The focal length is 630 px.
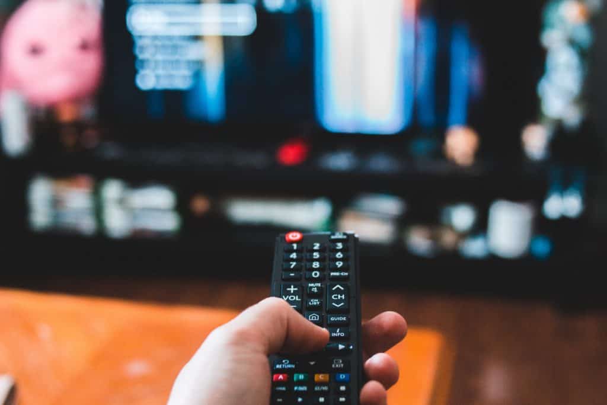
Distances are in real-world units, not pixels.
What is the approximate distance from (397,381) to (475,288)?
1371mm

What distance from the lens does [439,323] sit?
73.6 inches

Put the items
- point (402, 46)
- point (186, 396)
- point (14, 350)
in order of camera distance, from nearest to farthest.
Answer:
point (186, 396) → point (14, 350) → point (402, 46)

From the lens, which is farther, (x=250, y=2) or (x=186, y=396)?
(x=250, y=2)

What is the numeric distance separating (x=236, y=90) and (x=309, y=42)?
1.02 feet

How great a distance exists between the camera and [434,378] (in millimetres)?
771

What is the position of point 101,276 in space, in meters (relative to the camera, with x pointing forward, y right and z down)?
(2.27, -0.73, 0.27)

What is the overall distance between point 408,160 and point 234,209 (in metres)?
0.63

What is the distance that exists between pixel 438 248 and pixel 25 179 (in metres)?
1.51

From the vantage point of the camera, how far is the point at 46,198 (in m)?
2.28

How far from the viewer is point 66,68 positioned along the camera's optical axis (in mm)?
2342

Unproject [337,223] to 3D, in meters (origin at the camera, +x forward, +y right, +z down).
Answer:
(2.10, 0.11, 0.07)

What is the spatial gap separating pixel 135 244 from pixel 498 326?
125 cm

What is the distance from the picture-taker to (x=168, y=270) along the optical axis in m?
2.24

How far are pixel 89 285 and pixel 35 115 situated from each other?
69 centimetres

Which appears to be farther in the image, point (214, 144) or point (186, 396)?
point (214, 144)

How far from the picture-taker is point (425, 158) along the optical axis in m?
2.04

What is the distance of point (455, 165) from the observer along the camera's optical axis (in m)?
1.95

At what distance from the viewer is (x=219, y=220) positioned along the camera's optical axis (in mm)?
2223

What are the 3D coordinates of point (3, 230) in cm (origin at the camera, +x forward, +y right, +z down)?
(234, -111, 10)

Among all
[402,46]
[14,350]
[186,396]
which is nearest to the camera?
[186,396]

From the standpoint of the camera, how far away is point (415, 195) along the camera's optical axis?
6.75 ft

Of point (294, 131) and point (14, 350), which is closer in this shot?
point (14, 350)
